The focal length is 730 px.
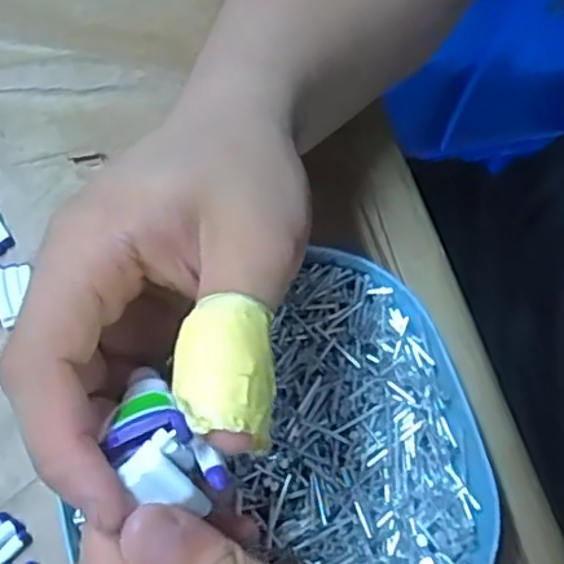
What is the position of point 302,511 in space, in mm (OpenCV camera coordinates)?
(6, 81, 260)

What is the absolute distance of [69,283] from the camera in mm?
173

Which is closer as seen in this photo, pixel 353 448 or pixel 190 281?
pixel 190 281

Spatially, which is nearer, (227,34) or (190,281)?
(190,281)

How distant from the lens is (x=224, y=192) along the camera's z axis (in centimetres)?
19.2

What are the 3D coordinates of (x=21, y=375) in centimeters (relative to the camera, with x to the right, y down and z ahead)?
(-6.0, 2.2, 16.1)

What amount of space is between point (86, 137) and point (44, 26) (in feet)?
0.224

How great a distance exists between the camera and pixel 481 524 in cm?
25.6

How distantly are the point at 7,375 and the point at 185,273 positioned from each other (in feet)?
0.182

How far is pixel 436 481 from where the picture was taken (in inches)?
10.51

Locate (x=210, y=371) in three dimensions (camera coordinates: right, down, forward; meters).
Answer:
(-0.017, 0.021, 0.172)

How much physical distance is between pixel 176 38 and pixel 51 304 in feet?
0.715

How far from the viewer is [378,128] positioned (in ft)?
1.118

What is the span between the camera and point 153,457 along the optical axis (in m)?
0.170

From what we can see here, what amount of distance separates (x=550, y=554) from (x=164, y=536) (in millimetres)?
177

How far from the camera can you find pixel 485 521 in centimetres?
25.6

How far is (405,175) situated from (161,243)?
0.181 metres

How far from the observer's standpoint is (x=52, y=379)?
161mm

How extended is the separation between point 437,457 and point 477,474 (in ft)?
0.046

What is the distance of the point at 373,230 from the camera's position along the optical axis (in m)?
0.327
